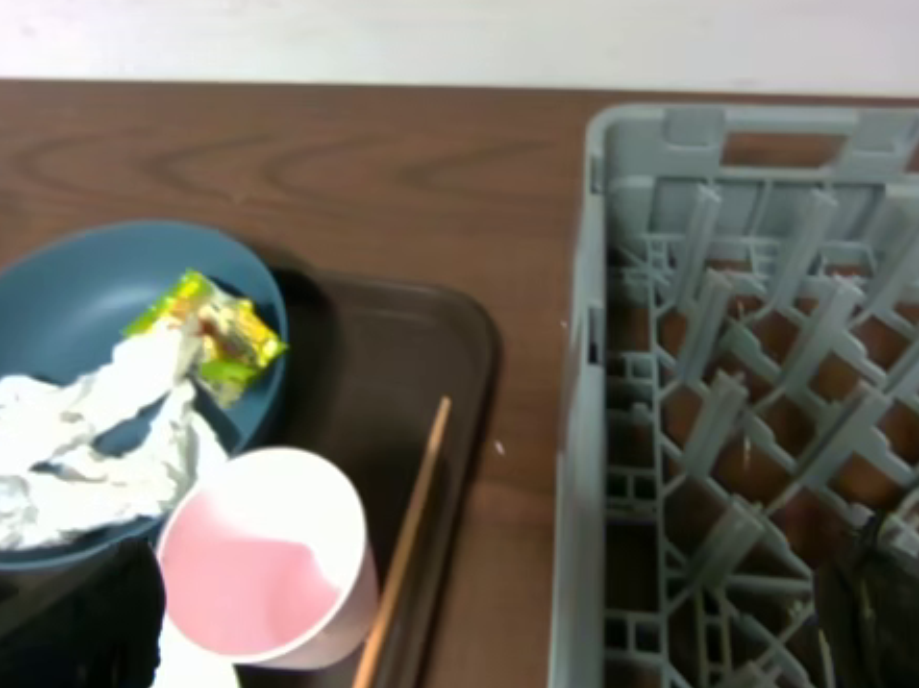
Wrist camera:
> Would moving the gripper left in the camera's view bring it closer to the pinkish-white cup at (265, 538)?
Yes.
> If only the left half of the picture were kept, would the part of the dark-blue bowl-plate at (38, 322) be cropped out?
No.
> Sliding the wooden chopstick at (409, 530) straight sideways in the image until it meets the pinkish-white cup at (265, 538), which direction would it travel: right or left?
Left.
